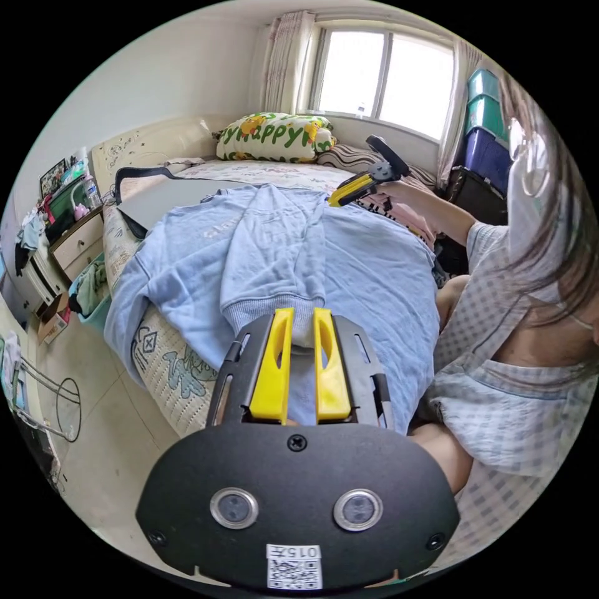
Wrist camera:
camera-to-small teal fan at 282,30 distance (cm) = Small teal fan not found.
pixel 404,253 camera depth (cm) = 39.3
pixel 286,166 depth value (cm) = 110.8
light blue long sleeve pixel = 374,268
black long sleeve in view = No.
